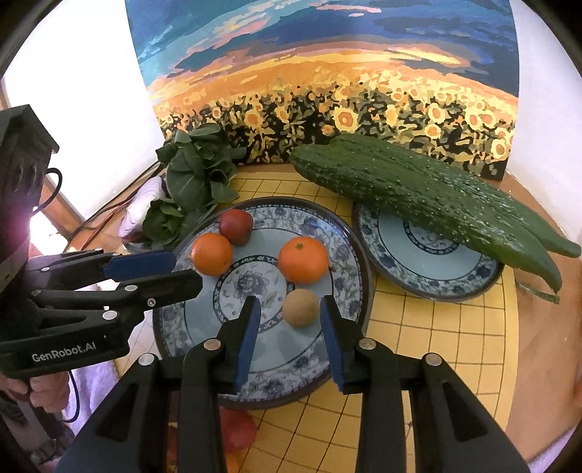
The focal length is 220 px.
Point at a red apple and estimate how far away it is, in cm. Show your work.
Position in the image: (235, 226)
Edges: (218, 220), (251, 232)
Apparent size = √((251 - 218)² + (232 - 220)²) = 35 px
Physical size ≈ 3.0 cm
Depth = focal length · physical size / apparent size = 220 · 3.0 / 35 = 18.9 cm
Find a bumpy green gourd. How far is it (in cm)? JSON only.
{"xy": [429, 197], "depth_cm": 13.0}
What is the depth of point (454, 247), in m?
0.151
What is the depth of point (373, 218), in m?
0.185
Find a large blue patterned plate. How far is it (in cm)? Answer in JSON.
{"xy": [346, 255], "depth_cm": 16.1}
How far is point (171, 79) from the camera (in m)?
0.210
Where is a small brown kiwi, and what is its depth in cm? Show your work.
Position in the image: (300, 307)
Edges: (300, 288), (300, 328)
Apparent size = 328 - 288 = 40 px
Physical size ≈ 2.6 cm
Depth = focal length · physical size / apparent size = 220 · 2.6 / 40 = 14.3 cm
